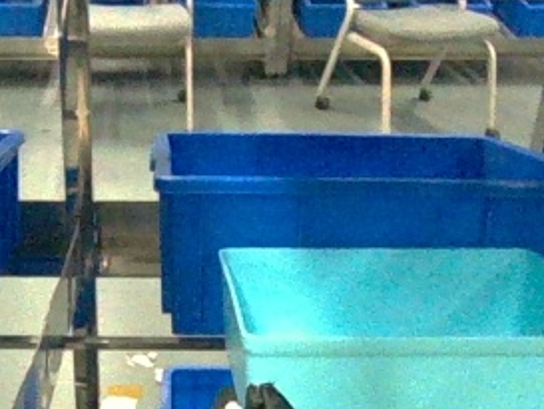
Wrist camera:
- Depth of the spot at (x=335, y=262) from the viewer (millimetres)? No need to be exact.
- 827 mm.
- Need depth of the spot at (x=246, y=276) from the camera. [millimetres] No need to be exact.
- 822 mm.
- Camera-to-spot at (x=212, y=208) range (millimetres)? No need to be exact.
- 824 mm.
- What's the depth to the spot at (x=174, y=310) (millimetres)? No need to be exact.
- 822 mm.
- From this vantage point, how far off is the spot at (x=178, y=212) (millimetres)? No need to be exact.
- 822 mm.
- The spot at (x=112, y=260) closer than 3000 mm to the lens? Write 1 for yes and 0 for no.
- 1
